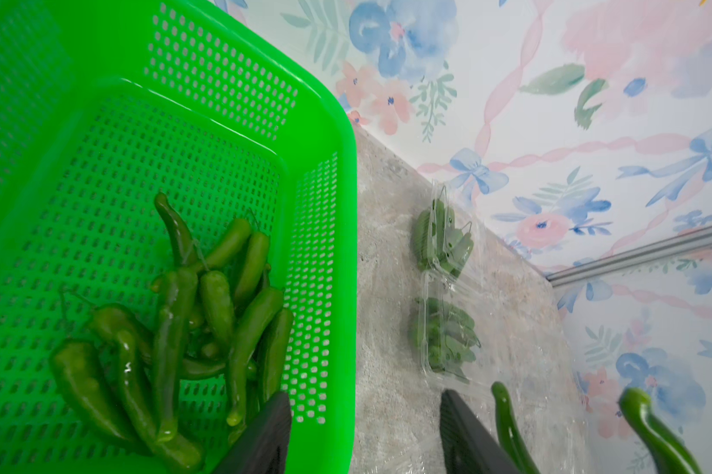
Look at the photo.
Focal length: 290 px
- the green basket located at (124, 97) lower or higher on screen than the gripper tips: higher
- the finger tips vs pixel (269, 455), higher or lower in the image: higher
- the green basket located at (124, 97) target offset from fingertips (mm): 227 to the left, 76 up and 236 forward
